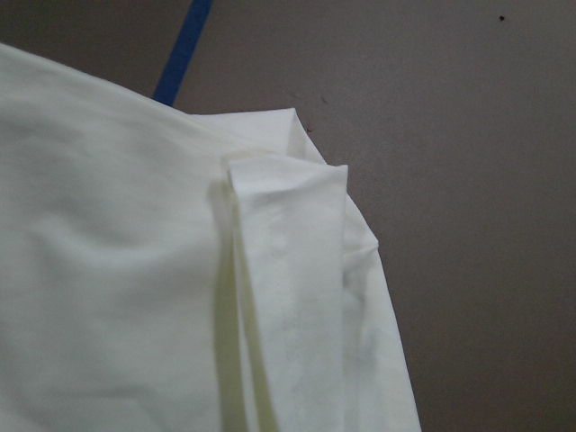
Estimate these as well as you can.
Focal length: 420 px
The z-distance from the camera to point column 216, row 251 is 176 mm.
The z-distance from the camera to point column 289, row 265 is 182 mm.
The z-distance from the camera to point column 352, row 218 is 205 mm.
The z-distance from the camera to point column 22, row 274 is 155 mm.
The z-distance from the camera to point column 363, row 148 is 226 mm.
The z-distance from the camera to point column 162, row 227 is 171 mm.
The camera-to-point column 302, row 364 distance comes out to 174 mm.
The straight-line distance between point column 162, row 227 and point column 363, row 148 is 115 mm.
